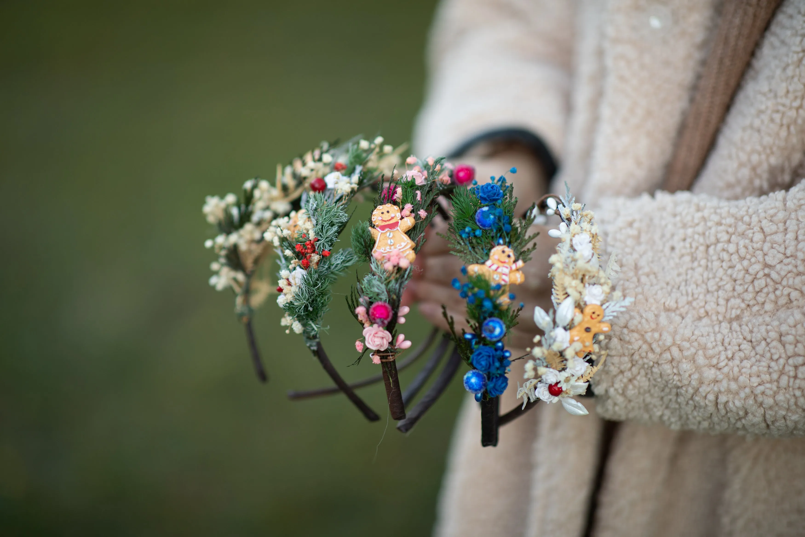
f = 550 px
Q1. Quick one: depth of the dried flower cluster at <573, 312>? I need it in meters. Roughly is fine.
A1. 0.27

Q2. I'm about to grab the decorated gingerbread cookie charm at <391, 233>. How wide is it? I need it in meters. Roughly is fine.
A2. 0.02

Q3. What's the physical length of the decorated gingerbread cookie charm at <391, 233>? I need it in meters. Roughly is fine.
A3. 0.03

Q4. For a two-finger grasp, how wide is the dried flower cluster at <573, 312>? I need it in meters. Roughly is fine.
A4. 0.04

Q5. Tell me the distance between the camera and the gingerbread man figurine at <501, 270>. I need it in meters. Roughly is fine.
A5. 0.27

